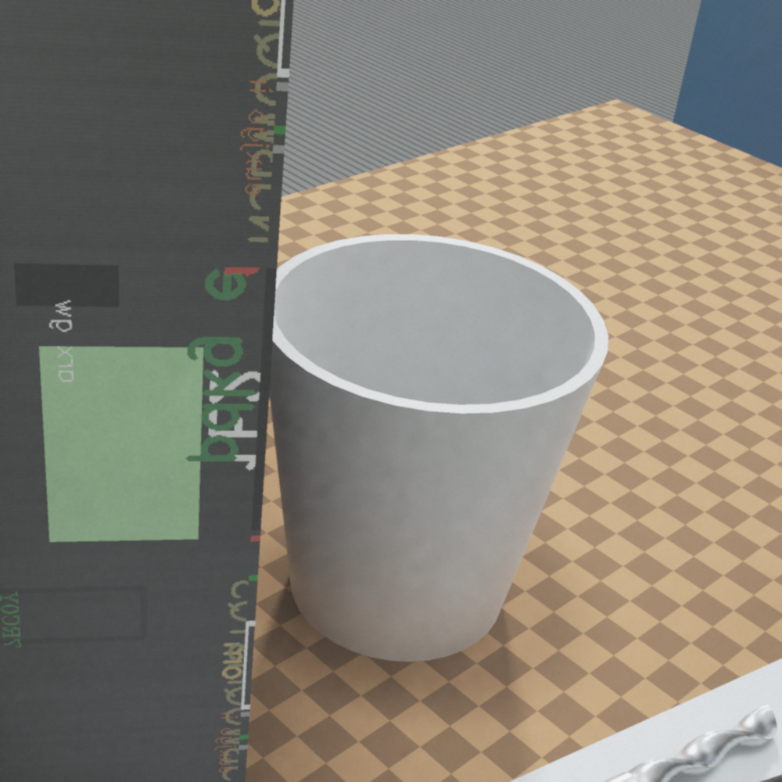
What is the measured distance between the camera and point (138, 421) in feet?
0.625

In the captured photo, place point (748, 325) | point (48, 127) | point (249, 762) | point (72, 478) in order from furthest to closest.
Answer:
1. point (748, 325)
2. point (249, 762)
3. point (72, 478)
4. point (48, 127)

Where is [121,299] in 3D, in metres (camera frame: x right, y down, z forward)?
(-0.037, -0.013, 0.179)

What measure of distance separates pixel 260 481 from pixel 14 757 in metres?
0.073

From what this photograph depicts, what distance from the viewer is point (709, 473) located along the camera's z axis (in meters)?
0.404

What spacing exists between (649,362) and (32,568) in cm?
29.7

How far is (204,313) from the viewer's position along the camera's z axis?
0.597 feet

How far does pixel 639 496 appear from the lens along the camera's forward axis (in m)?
0.390

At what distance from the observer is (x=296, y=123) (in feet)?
9.985

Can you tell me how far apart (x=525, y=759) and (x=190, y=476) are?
14.0cm

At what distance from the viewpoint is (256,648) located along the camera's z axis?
0.320 meters

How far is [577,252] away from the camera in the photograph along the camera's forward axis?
20.70 inches

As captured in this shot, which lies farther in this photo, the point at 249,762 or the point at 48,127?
the point at 249,762

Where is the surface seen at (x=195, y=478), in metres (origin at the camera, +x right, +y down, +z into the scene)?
(-0.030, 0.013, 0.198)

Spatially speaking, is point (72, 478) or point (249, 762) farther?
point (249, 762)

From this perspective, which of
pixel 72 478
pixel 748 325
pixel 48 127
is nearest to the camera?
pixel 48 127

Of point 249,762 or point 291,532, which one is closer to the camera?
point 249,762

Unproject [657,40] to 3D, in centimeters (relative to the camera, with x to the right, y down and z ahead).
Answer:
(80.4, -106.0, 388.9)

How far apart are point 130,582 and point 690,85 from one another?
2.007ft

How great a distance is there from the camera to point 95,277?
176 millimetres

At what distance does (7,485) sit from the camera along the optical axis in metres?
0.193

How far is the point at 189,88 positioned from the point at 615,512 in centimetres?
24.9

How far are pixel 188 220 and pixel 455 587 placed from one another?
0.510 ft
